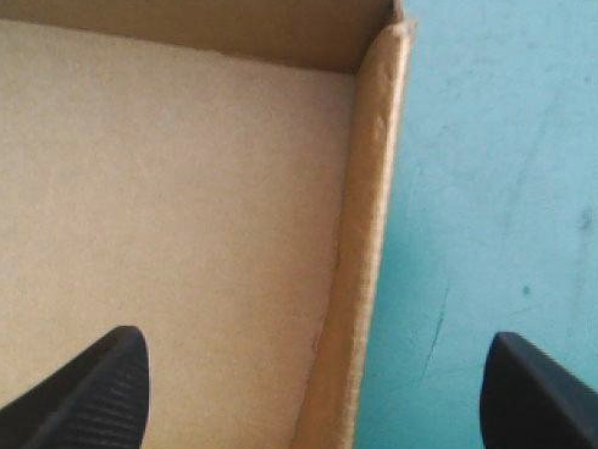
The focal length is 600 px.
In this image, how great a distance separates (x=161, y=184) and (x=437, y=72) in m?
0.123

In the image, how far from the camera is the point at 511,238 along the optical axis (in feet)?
0.815

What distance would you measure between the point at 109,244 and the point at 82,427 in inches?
6.80

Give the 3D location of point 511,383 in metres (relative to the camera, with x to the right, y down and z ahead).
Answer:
(0.037, 0.028, 0.105)

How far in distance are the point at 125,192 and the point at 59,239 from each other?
0.034 m

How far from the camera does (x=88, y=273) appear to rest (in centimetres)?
25.7

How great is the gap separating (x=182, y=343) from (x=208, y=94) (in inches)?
4.13

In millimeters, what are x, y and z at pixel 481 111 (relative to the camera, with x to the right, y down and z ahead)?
(75, -46, 245)

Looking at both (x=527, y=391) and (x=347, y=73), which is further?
(x=347, y=73)

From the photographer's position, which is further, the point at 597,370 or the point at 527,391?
the point at 597,370

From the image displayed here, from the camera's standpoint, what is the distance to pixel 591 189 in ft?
0.804

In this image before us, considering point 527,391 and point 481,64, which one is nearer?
point 527,391

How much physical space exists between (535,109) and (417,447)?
14.9cm

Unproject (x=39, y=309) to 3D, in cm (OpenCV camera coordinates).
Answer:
(-11.0, 3.6, 26.0)

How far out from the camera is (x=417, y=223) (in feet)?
0.822

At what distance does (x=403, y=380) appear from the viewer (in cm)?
25.5

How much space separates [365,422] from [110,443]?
0.172m

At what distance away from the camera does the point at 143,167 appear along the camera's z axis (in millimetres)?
252

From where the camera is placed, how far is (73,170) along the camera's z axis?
0.253 m

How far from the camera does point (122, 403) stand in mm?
107

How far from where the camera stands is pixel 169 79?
0.812 ft
